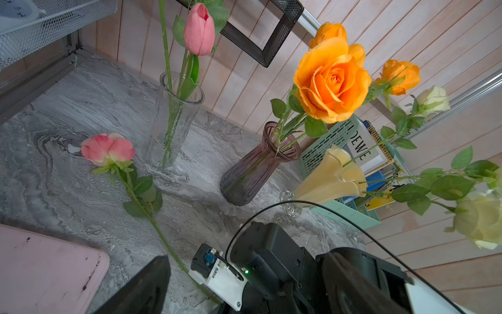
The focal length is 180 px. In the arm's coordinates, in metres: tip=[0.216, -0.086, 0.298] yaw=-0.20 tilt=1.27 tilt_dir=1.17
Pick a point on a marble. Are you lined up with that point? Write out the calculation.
Marble: at (61, 202)
Going straight down, the gripper lands at: (150, 307)
Error right in the image ≈ -0.179 m
Error up in the image ≈ 0.123 m
Image right, in the arm's axes = (cos(yaw), sin(yaw)) = (cos(-0.20), sin(-0.20)) = (0.980, -0.199)
Image up, in the arm's axes = (-sin(yaw), cos(yaw)) = (0.199, 0.980)
Move = error right · image right + error up · image up = -0.179 · (0.980, -0.199) + 0.123 · (0.199, 0.980) = (-0.151, 0.156) m
Goal = tip + move = (0.216, -0.086) + (-0.151, 0.156) = (0.065, 0.070) m
Distance to move = √((-0.151)² + 0.156²) = 0.217 m
Lined up (within 0.02 m)? 0.217 ≥ 0.02, so no
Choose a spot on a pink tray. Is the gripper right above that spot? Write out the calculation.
Pink tray: at (53, 272)
Going straight down, the gripper lands at: (150, 307)
Error right in the image ≈ -0.133 m
Error up in the image ≈ 0.028 m
Image right, in the arm's axes = (cos(yaw), sin(yaw)) = (cos(-0.20), sin(-0.20)) = (0.980, -0.199)
Image up, in the arm's axes = (-sin(yaw), cos(yaw)) = (0.199, 0.980)
Move = error right · image right + error up · image up = -0.133 · (0.980, -0.199) + 0.028 · (0.199, 0.980) = (-0.125, 0.054) m
Goal = tip + move = (0.216, -0.086) + (-0.125, 0.054) = (0.091, -0.032) m
Distance to move = √((-0.125)² + 0.054²) = 0.136 m
Lined up (within 0.02 m)? 0.136 ≥ 0.02, so no
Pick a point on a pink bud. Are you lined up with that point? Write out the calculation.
Pink bud: at (199, 27)
Going straight down, the gripper lands at: (150, 307)
Error right in the image ≈ -0.071 m (measured parallel to the ground, though from here the point appears right of the landing spot)
Error up in the image ≈ 0.202 m
Image right, in the arm's axes = (cos(yaw), sin(yaw)) = (cos(-0.20), sin(-0.20)) = (0.980, -0.199)
Image up, in the arm's axes = (-sin(yaw), cos(yaw)) = (0.199, 0.980)
Move = error right · image right + error up · image up = -0.071 · (0.980, -0.199) + 0.202 · (0.199, 0.980) = (-0.029, 0.212) m
Goal = tip + move = (0.216, -0.086) + (-0.029, 0.212) = (0.187, 0.126) m
Distance to move = √((-0.029)² + 0.212²) = 0.214 m
Lined up (within 0.02 m)? 0.214 ≥ 0.02, so no
